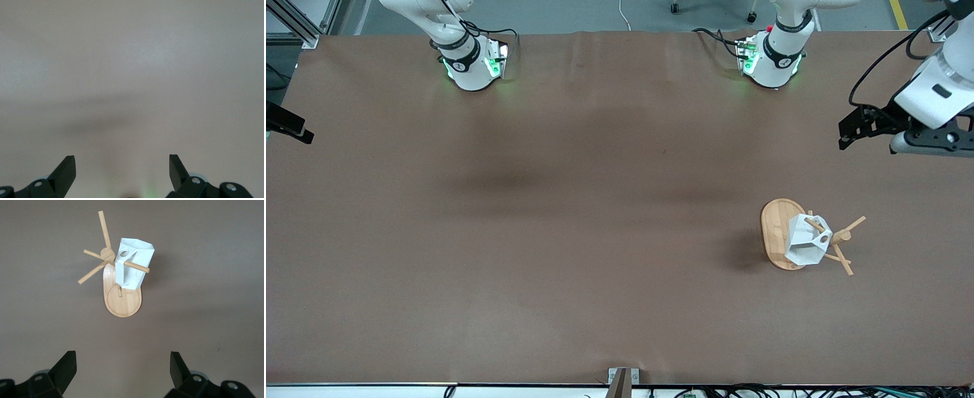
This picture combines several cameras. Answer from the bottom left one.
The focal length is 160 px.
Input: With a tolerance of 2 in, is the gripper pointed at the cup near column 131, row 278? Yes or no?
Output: No
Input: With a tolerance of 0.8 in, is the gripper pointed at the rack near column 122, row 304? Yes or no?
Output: No
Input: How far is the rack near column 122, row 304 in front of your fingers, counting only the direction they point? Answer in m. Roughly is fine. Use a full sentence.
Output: The gripper's remaining advance to be level with the rack near column 122, row 304 is 0.43 m.
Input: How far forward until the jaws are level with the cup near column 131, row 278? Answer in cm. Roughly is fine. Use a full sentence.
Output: Only counting the approach direction, the cup near column 131, row 278 is forward of the fingertip plane by 21 cm.
